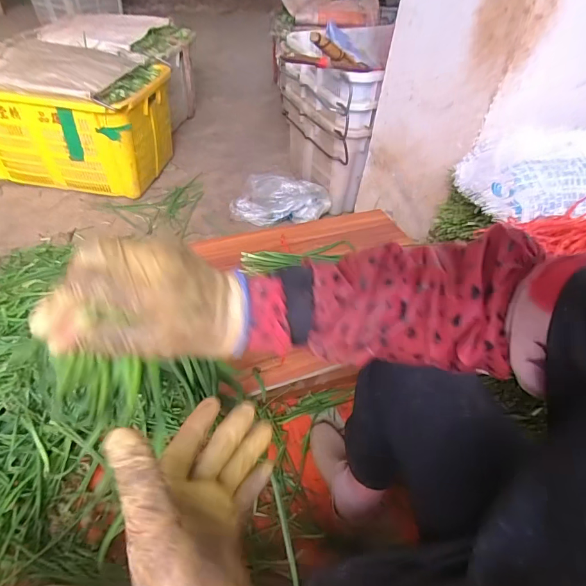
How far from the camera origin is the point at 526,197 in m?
0.764

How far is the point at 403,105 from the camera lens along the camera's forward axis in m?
1.103

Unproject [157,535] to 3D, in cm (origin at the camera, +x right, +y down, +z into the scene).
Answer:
(-6.6, 11.7, 18.4)

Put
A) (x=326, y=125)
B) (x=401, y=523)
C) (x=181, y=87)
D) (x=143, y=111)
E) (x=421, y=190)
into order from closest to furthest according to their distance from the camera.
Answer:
(x=401, y=523) < (x=421, y=190) < (x=326, y=125) < (x=143, y=111) < (x=181, y=87)

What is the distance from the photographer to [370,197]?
1303 millimetres

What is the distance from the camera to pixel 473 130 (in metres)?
0.910

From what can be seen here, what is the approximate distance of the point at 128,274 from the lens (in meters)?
0.219

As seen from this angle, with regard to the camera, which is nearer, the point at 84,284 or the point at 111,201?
the point at 84,284

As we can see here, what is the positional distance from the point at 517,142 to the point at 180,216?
1.129 m

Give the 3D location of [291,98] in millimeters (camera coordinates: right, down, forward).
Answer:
(-6, -771, 1505)

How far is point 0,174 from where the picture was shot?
1.594 m

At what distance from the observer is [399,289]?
0.294 meters

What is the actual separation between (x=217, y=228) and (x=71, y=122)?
638 millimetres

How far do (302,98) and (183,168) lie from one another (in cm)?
65.3

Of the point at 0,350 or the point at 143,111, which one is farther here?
the point at 143,111

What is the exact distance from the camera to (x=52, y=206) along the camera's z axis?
1.439 metres

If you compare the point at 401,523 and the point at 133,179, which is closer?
the point at 401,523

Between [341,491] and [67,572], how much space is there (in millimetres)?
479

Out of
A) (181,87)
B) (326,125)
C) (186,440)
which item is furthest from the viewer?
(181,87)

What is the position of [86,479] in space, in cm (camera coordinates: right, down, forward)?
(-40.2, 36.2, 73.9)

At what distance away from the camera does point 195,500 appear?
0.238 m

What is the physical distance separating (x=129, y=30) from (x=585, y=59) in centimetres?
207.1

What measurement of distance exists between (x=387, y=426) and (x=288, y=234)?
0.485 meters
